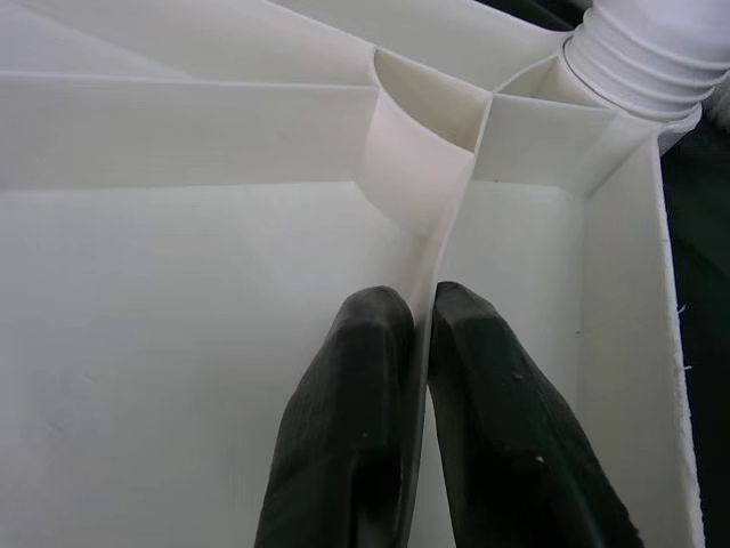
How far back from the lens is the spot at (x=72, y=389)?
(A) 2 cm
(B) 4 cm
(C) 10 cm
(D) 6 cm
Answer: C
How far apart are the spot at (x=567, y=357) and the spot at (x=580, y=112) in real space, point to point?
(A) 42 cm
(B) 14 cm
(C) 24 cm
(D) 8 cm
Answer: D
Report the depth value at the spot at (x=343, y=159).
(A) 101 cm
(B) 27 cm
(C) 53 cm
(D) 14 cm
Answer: D
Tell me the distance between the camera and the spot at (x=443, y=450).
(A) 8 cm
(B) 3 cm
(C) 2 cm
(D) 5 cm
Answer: A
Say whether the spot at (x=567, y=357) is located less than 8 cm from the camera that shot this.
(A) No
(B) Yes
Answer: A
